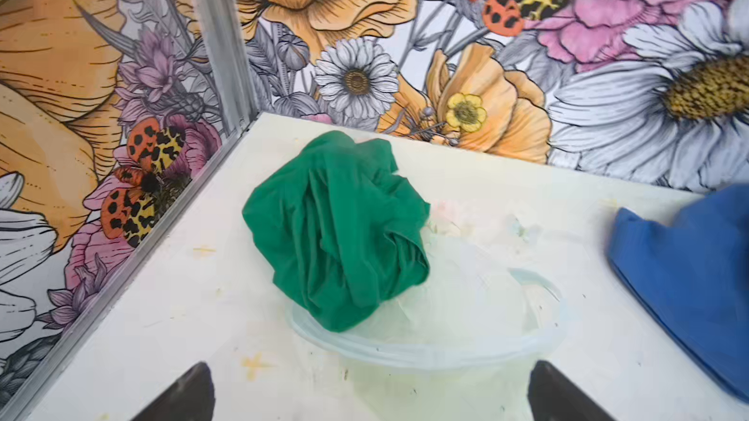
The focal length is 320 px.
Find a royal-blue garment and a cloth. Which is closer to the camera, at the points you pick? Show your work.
Royal-blue garment: at (703, 271), depth ≈ 33.2 cm
Cloth: at (334, 217), depth ≈ 28.1 cm
Depths: 28.1 < 33.2
Answer: cloth
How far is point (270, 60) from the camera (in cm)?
48.9
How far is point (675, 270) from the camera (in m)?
0.333
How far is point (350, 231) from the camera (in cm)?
27.5
